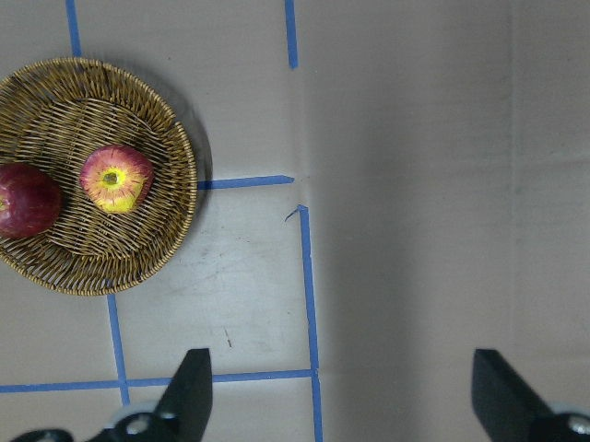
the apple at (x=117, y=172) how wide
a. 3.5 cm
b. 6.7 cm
b
